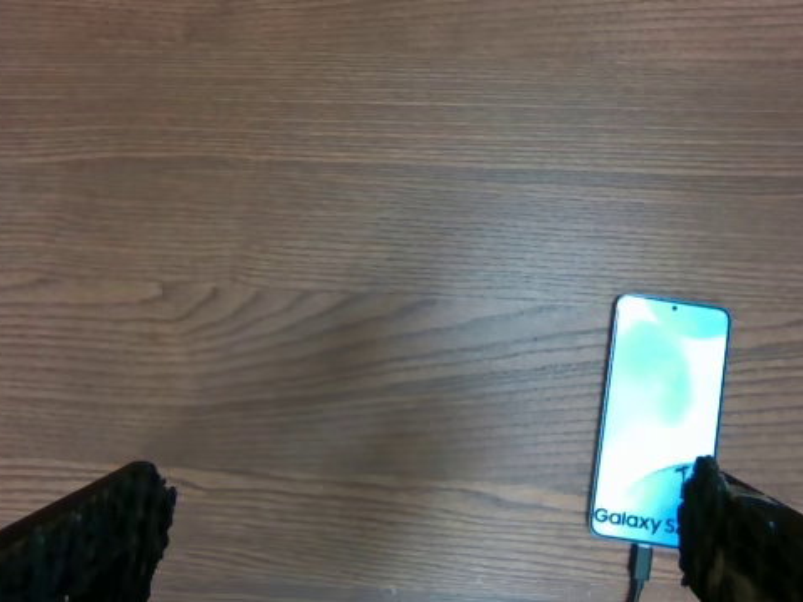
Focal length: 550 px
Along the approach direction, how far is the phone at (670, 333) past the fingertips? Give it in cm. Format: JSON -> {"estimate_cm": 23.9}
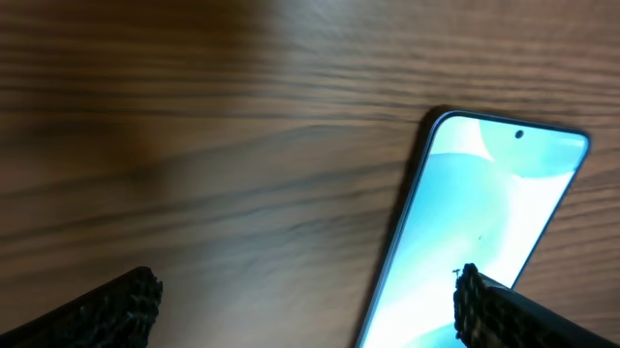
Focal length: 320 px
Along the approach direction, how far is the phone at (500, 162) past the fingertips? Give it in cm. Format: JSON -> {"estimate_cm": 4.4}
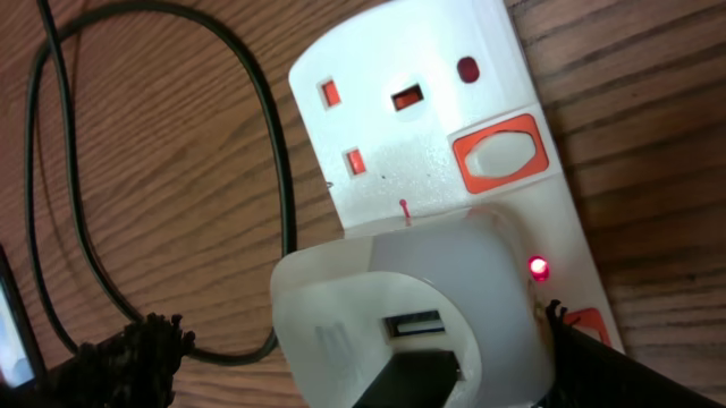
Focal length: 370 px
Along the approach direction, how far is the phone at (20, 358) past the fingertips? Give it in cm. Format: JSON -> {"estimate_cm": 15.8}
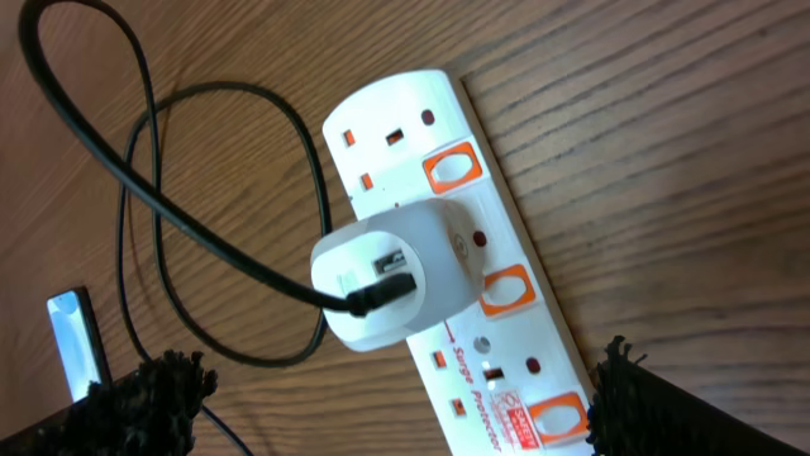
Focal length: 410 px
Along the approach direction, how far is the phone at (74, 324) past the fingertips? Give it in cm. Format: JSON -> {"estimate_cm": 24.5}
